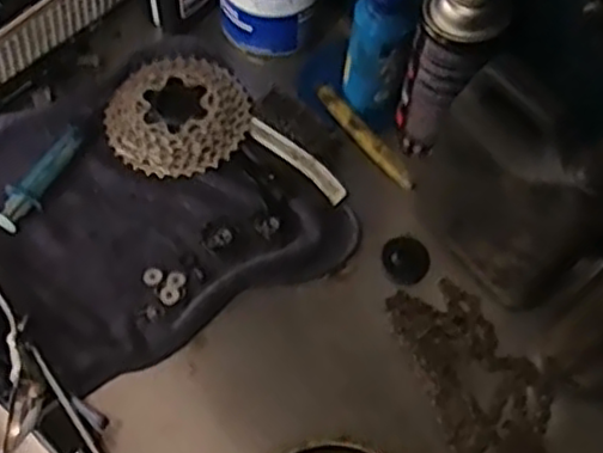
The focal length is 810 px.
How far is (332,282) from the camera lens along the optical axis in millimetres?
664

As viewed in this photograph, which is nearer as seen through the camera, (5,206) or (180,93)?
(5,206)

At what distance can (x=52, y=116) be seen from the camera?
27.92 inches

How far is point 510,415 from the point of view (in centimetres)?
62.2

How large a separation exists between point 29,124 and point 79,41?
0.107 metres

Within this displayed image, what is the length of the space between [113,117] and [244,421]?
0.295 metres

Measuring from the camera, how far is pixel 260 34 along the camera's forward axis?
0.744 meters

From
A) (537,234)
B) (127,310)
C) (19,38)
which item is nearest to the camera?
(537,234)

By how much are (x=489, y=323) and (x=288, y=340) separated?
160mm

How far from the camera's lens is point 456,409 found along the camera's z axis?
2.031ft

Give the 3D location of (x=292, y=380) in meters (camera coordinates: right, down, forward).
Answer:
(-0.007, 0.119, 0.626)

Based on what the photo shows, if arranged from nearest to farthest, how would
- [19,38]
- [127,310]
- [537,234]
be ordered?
[537,234] → [127,310] → [19,38]

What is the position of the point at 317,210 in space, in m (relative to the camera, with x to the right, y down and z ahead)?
(0.014, -0.013, 0.697)

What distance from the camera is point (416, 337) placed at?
0.647 metres

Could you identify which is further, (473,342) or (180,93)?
(180,93)

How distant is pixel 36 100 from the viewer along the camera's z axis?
0.716 meters

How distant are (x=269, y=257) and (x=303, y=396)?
0.378 ft

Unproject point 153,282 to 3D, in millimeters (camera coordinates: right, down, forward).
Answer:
(-118, 45, 645)

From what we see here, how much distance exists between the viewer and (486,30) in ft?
1.954

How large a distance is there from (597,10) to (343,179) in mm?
271

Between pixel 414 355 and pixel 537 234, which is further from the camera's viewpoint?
pixel 414 355

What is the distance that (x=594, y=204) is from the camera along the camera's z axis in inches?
20.55

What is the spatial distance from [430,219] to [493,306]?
0.292 ft
